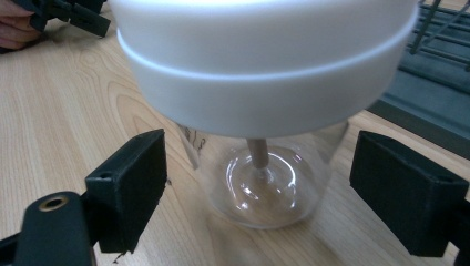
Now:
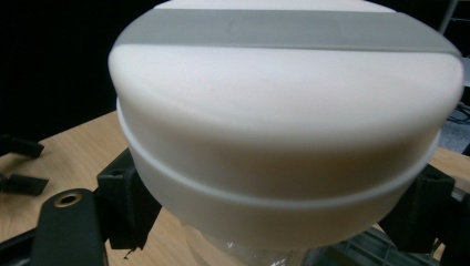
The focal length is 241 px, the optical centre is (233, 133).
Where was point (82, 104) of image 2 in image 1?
out of view
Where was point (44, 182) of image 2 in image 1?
[107, 22]
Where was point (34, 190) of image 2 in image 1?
[98, 28]
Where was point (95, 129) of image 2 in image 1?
out of view
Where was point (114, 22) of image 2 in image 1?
out of view
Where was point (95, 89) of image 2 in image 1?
out of view
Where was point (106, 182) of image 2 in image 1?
on the gripper
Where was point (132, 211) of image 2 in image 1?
on the gripper
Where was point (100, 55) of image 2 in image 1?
out of view
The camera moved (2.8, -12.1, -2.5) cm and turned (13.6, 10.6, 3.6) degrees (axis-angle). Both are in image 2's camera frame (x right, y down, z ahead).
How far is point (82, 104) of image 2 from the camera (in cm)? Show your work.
Match in image 1: out of view, so can't triangulate
Estimated depth ≈ 63.4 cm
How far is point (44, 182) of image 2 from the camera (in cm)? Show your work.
Match in image 1: (107, 22)
Lens distortion: small
Corrected for the turn = (107, 22) rotated by (-13.6, -10.6, -3.6) degrees = (51, 86)
Shift in y = 86 - 182 = -96 px
Pixels from centre = 86 - 133 = -47 px
Depth = (focal length × move down - pixels from centre × move ahead) / shift = (241 × (-12.1) - (-47) × (-2.5)) / (-96) = (-2916.1 - 117.5) / (-96) = -3033.6 / (-96) = 31.6 cm
